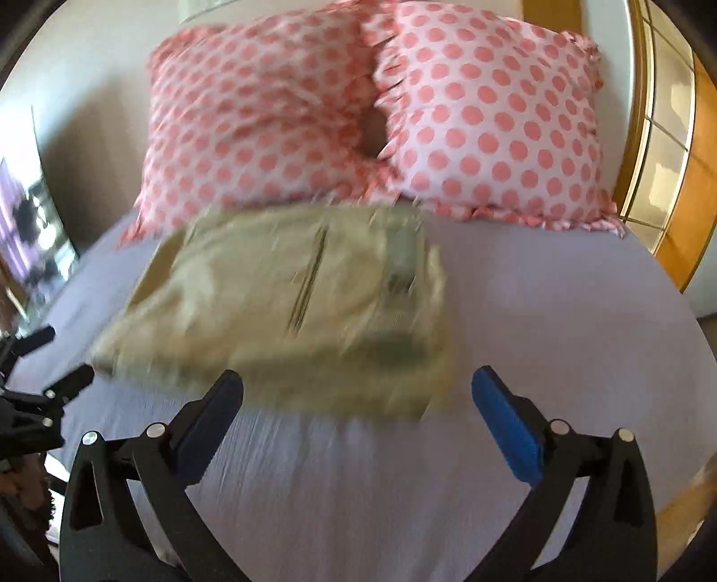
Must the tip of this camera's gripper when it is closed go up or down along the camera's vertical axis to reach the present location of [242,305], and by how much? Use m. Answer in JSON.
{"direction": "up", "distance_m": 0.025}

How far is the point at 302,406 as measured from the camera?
0.579 feet

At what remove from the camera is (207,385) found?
17.3 centimetres

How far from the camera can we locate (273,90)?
347 millimetres

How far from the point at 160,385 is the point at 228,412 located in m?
0.150

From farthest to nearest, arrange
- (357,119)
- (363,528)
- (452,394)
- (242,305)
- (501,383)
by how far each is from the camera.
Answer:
(357,119), (242,305), (452,394), (363,528), (501,383)

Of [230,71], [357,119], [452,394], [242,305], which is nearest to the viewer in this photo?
[452,394]

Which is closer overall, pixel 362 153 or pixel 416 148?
pixel 416 148

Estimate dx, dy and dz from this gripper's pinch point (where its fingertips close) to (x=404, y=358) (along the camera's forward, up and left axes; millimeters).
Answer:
(37, -5, -28)

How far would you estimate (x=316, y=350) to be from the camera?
0.538 ft

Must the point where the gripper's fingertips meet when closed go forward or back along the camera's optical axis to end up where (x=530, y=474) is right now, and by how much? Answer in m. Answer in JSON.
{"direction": "back", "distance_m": 0.075}

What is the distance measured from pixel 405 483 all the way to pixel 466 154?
0.371 m

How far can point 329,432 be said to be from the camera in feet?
0.538

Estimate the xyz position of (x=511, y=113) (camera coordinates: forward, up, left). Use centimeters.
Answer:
(27.1, 24.1, -20.8)

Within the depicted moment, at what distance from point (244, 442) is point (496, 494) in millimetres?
169

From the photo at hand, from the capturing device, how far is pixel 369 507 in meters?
0.126

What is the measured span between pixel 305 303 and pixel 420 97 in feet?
1.104

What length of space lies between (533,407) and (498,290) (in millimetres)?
201

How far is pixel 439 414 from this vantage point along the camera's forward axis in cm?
16.8

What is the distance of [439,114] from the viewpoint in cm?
31.1

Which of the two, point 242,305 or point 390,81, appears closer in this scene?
point 242,305

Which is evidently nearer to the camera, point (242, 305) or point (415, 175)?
point (242, 305)

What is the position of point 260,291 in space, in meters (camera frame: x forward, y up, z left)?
(0.236, 0.001, 0.087)

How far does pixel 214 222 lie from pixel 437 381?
316 mm

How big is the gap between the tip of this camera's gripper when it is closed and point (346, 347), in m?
0.037

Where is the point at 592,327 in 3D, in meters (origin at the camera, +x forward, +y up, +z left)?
(0.202, -0.035, -0.238)

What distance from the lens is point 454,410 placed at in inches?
6.64
